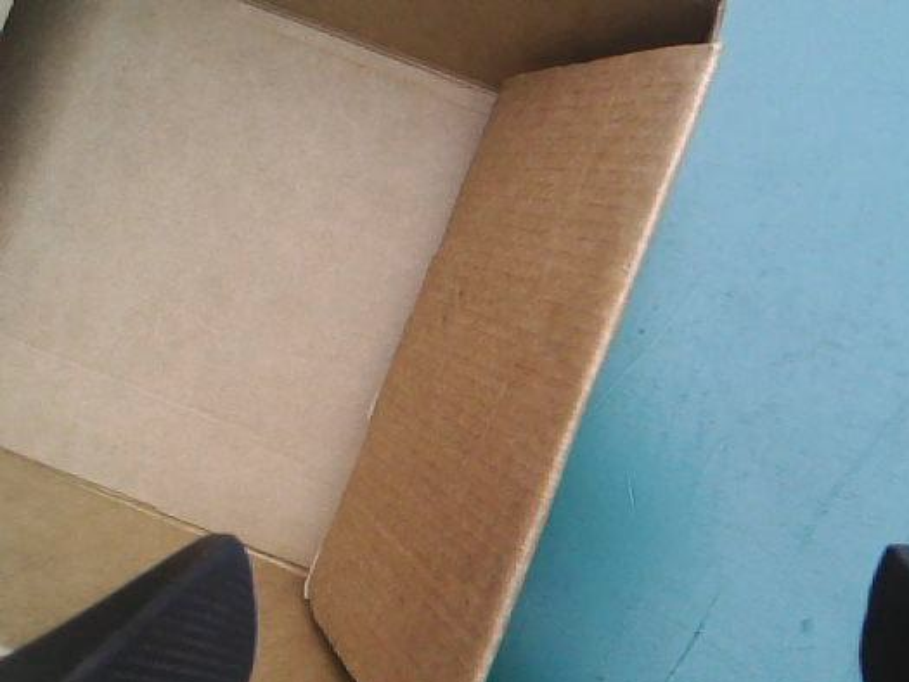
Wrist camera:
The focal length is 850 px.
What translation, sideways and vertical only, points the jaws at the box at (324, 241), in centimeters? Left by 8.2 centimeters; up by 1.1 centimeters.
